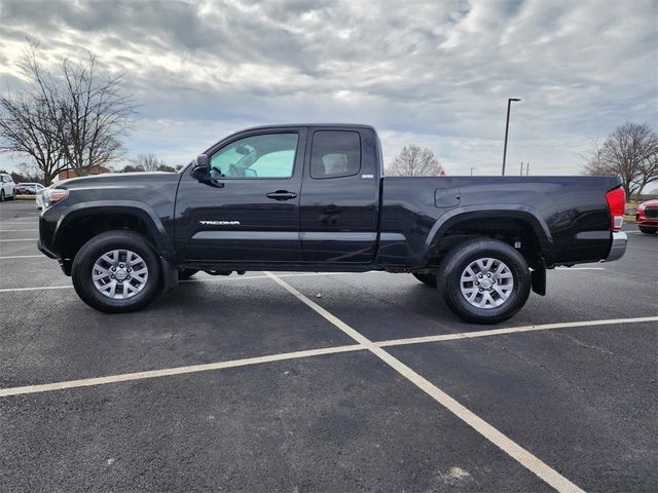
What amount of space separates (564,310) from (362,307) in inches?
94.5

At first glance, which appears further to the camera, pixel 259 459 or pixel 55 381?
pixel 55 381

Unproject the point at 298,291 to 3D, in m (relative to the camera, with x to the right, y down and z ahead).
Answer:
(-0.41, 0.61, 5.70)

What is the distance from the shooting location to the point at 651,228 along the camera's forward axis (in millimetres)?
14359

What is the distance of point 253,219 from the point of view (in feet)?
14.5

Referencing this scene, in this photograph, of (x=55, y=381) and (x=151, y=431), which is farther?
(x=55, y=381)

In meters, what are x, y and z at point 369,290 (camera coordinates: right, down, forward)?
(0.57, 0.61, 5.82)

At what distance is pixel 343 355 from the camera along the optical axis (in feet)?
11.4

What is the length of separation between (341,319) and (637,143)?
40246mm

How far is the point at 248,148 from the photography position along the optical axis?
4.61m

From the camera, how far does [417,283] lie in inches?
248

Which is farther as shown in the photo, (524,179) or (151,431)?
(524,179)

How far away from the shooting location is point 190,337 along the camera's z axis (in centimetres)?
387

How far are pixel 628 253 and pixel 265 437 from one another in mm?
10973

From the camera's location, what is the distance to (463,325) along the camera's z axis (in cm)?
437

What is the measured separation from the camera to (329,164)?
14.8 feet

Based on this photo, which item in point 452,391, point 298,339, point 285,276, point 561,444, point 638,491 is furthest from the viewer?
point 285,276

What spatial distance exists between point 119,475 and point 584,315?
4.78 metres

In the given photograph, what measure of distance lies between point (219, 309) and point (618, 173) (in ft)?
132

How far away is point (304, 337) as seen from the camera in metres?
3.89

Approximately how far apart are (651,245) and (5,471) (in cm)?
1428

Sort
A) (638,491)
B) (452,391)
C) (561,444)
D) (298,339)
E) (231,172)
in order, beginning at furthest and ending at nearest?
(231,172) → (298,339) → (452,391) → (561,444) → (638,491)

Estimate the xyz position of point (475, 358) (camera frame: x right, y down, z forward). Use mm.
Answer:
(1211, 931, 3451)
